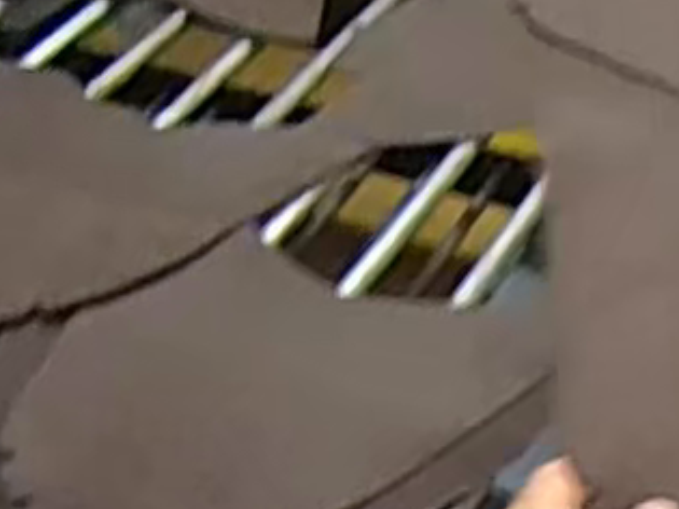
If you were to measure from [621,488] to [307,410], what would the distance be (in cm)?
21.1

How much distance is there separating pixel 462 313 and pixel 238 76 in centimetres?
25.2

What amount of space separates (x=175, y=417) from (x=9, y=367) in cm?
8.7

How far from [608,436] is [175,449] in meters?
0.223

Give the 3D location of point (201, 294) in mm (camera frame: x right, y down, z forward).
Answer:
(-67, 20, 748)

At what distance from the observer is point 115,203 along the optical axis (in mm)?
832

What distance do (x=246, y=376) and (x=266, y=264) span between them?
86 millimetres

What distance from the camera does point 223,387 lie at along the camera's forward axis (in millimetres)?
693

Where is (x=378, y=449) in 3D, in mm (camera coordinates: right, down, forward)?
(17, 85, 663)

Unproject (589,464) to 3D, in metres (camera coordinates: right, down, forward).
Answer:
(0.084, 0.070, 0.507)

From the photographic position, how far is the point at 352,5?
38.01 inches

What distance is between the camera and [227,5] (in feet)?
3.175

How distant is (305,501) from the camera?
2.108 ft

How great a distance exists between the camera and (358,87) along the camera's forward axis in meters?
0.905

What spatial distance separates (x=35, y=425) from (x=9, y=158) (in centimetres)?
22.5

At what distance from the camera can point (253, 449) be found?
0.662 meters

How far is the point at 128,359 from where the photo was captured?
0.707 metres

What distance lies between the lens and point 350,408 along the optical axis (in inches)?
26.81
